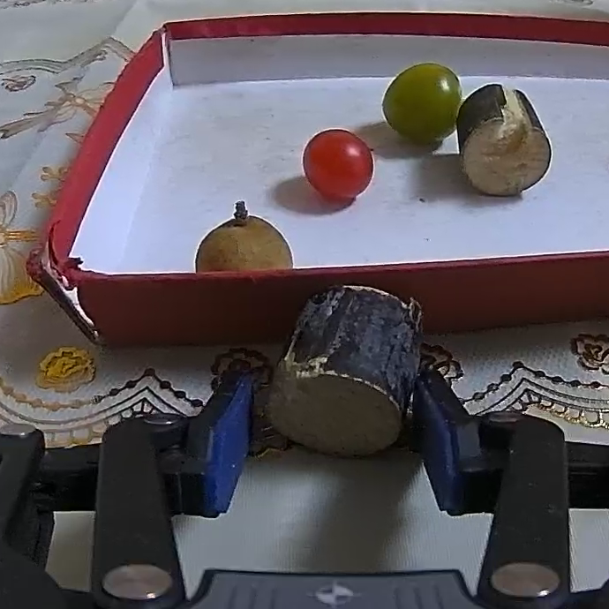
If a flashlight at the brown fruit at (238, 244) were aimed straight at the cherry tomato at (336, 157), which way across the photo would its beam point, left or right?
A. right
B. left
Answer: A
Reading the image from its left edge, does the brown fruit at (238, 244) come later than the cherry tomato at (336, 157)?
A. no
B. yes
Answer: A
